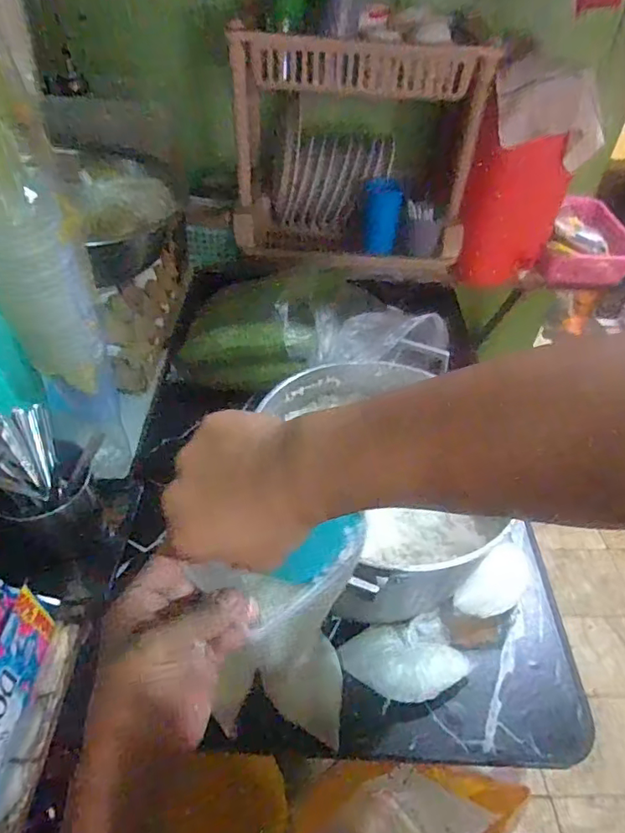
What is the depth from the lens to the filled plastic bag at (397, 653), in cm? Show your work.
Opposite edges: (348, 674), (438, 614)
Real size parallel to the image plane ≈ 11.7 cm
Size in the image = √((438 − 348)² + (674 − 614)²) = 108 px
Focal length ≈ 530 px
Distance from the camera = focal length × real size / size in the image = 530 × 11.7 / 108 = 57.4 cm
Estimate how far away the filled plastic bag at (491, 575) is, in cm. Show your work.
Opposite edges: (521, 547), (463, 614)
Real size parallel to the image plane ≈ 11.0 cm
Size in the image = √((521 − 463)² + (614 − 547)²) = 89 px
Distance from the camera = focal length × real size / size in the image = 530 × 11.0 / 89 = 65.5 cm
